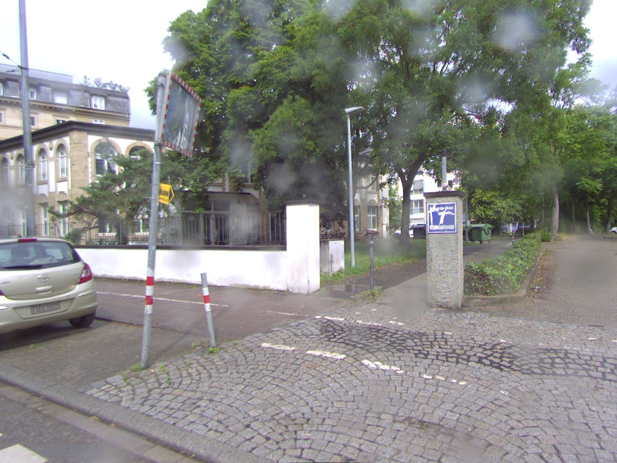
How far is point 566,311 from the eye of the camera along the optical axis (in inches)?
225

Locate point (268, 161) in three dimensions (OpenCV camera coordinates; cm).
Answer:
(-185, -315, 1808)

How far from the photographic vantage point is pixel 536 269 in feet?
33.1

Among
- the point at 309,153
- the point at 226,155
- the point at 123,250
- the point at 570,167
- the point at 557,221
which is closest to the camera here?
the point at 123,250

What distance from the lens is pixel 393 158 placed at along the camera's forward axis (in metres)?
12.4

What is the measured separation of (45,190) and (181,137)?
27001 mm

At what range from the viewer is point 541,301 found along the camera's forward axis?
6.21 meters

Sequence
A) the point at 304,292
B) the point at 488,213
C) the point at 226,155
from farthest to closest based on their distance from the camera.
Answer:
the point at 488,213
the point at 226,155
the point at 304,292

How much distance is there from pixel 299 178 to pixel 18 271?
13370 millimetres

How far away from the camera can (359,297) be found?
7203mm

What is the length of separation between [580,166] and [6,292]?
32.8 meters

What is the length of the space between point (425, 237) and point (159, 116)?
464 centimetres

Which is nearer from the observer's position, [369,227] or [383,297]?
[383,297]

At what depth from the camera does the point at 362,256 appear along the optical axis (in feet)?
41.2

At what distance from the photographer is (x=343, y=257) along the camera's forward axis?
1213cm

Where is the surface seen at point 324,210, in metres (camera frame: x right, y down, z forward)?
(0.80, -0.99, 18.88)

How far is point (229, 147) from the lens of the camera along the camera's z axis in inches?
767

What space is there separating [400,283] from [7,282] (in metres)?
6.63

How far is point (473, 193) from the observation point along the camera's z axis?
147 feet

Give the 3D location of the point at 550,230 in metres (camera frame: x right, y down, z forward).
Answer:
(18.58, -0.05, 28.15)

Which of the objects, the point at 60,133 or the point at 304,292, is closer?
the point at 304,292

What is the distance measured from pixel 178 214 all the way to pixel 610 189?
4023 cm

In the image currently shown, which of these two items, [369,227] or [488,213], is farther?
[488,213]
